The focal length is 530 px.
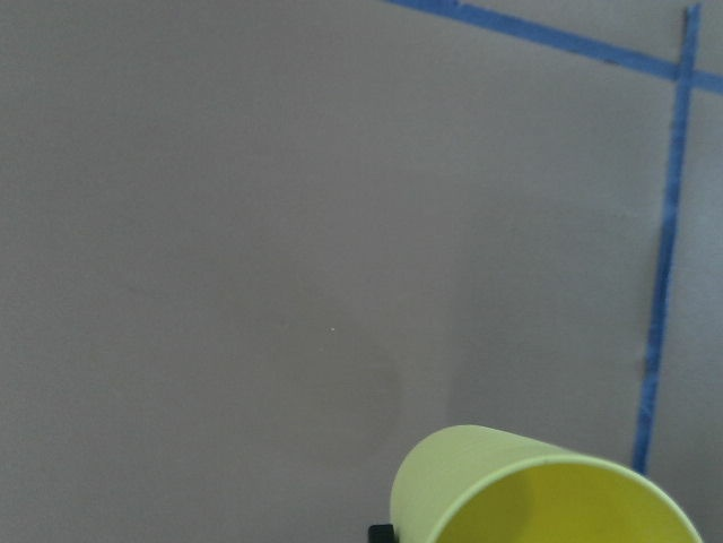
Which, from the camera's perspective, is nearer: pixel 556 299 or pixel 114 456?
pixel 114 456

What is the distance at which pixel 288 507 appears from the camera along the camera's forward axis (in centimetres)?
23.2

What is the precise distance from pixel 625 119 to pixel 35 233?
283 millimetres

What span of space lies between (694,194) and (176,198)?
26.5cm

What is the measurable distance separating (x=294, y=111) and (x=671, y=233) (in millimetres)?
207

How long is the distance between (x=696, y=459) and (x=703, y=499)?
0.02 meters

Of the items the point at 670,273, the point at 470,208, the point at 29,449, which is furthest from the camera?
the point at 670,273

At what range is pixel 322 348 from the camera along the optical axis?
9.31 inches

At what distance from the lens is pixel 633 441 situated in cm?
27.3

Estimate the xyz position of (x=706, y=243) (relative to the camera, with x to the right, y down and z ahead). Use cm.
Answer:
(18.7, -1.7, 28.5)

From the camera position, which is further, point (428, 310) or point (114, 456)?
point (428, 310)

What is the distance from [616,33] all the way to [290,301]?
8.56 inches

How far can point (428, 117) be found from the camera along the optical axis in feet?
0.82

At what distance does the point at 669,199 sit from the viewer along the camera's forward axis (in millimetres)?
280

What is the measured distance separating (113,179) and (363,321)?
0.12m

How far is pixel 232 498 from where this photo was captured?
226 millimetres

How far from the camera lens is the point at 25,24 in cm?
21.0

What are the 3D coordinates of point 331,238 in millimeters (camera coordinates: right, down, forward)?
(-14, -17, 238)

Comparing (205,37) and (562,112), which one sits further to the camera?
(562,112)

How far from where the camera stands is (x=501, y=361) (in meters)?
0.26

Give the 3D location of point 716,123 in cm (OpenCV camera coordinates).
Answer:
(19.5, -8.3, 28.7)

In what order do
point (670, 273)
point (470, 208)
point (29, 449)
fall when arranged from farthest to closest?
point (670, 273) > point (470, 208) > point (29, 449)

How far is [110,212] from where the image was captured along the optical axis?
0.713ft
